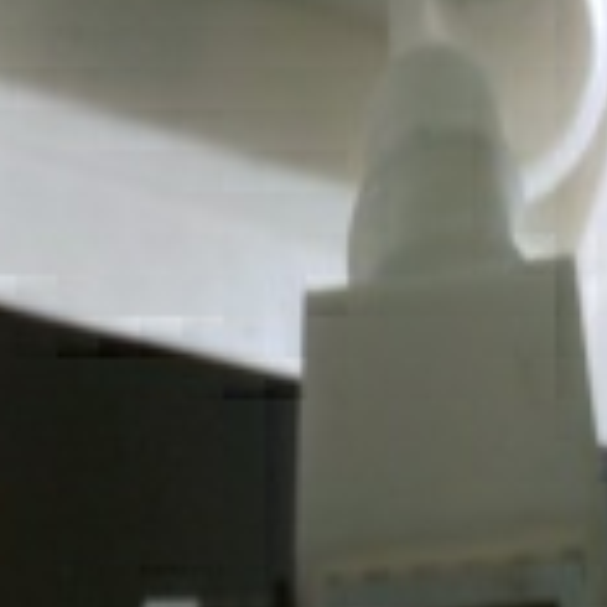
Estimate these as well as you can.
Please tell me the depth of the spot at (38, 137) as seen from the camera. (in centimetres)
13.1 cm
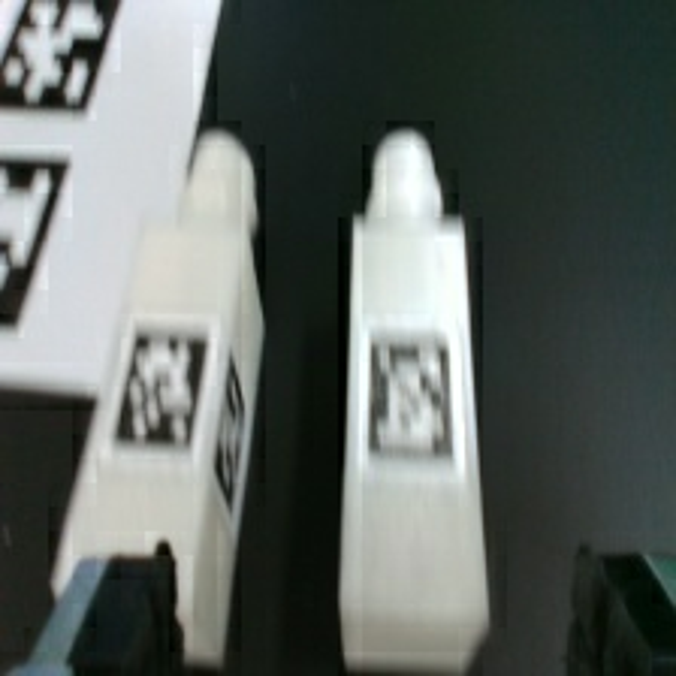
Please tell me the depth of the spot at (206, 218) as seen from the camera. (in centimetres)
13.5 cm
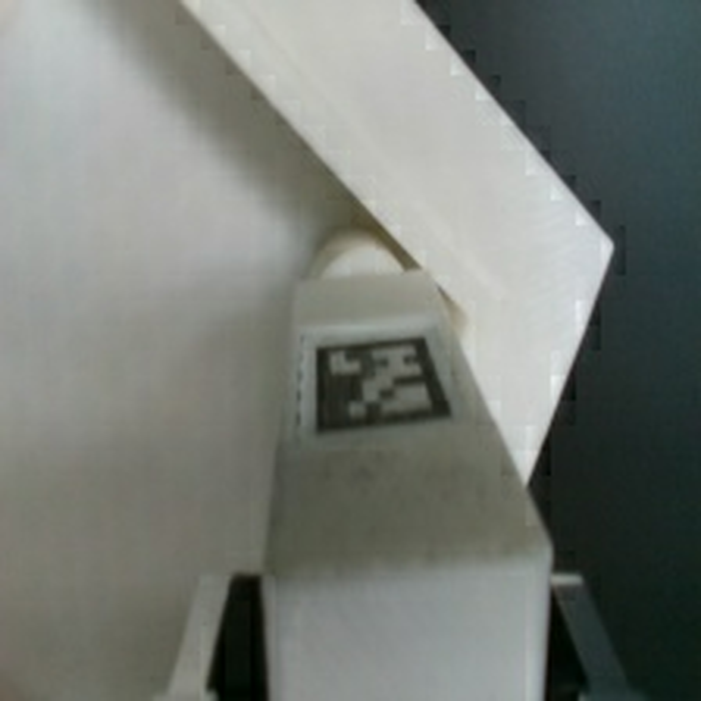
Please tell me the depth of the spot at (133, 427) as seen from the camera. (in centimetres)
13.8 cm
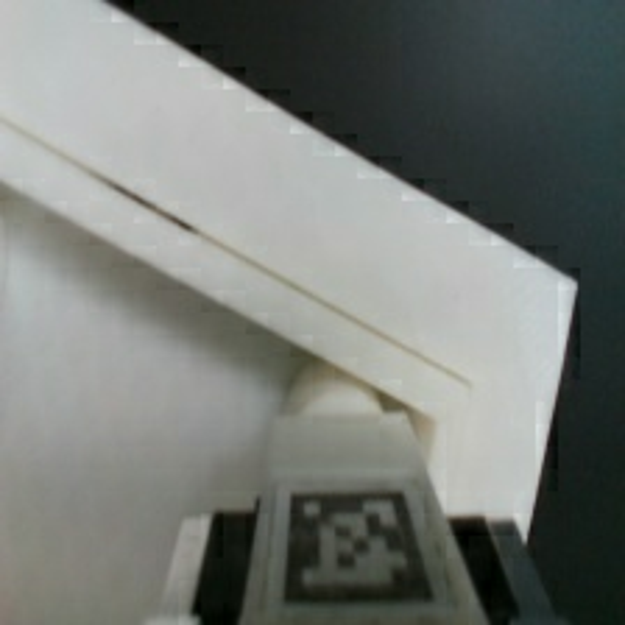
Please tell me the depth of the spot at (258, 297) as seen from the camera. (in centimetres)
9.8 cm
